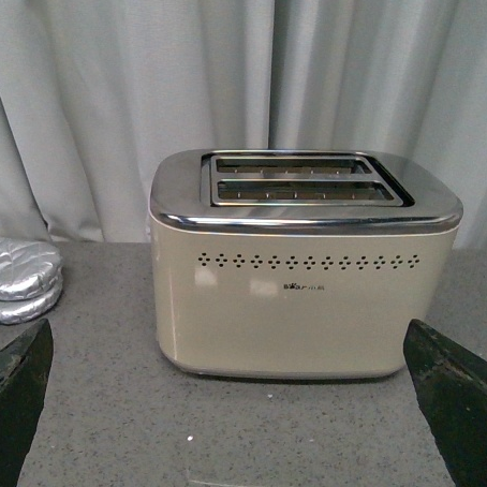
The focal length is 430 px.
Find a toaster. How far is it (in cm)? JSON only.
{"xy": [297, 259], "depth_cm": 32.8}
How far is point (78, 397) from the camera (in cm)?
39.8
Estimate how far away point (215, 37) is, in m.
0.502
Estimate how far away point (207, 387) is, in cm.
40.6
